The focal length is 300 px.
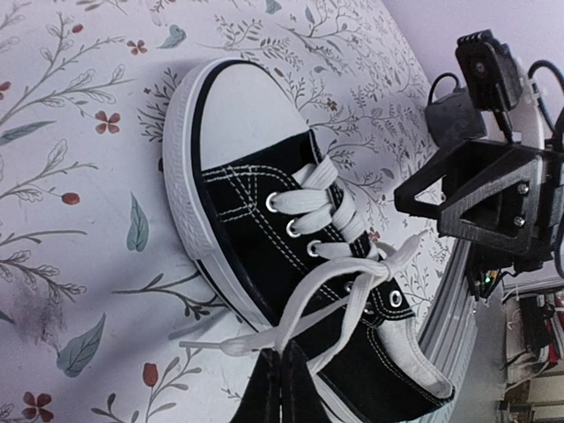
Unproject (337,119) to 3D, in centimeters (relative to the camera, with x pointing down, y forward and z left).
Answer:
(-7.9, 25.7, -5.1)

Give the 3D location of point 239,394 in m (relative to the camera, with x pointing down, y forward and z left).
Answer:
(0.098, 0.136, 0.021)

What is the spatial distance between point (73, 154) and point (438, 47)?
69.3 cm

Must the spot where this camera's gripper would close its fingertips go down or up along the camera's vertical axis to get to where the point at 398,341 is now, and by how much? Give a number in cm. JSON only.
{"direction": "down", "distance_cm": 3.2}

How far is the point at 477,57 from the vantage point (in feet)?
0.48

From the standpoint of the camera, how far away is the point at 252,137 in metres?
0.13

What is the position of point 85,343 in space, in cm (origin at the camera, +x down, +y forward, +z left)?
(5.6, 9.8, 8.0)

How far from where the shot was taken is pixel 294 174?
5.59 inches

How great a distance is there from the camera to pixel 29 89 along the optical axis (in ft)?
0.33

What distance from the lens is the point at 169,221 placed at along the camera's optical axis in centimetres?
13.8

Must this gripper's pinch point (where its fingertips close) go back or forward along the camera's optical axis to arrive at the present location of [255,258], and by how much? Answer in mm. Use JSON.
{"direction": "forward", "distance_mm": 37}

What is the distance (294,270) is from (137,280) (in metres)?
0.07

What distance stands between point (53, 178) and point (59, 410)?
9.9 centimetres

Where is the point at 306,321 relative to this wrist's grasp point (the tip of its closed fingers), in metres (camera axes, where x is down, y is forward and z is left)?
(0.002, 0.041, -0.012)

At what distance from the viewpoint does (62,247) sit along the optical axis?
0.335 feet

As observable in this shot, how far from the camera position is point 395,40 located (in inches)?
18.97

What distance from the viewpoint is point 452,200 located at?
14.6 centimetres

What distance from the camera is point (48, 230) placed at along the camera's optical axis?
100 mm

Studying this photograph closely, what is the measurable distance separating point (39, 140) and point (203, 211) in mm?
84

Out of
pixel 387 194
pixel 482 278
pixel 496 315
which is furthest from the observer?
pixel 496 315

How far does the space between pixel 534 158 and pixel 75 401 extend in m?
0.26

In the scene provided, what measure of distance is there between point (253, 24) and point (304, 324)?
0.739 ft

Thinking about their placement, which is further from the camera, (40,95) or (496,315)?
(496,315)

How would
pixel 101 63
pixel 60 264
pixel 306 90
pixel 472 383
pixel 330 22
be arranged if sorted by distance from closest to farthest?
pixel 60 264
pixel 101 63
pixel 306 90
pixel 330 22
pixel 472 383

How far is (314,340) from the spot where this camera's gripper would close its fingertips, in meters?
0.05

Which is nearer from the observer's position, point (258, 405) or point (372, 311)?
point (258, 405)

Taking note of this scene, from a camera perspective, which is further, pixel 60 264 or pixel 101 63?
pixel 101 63
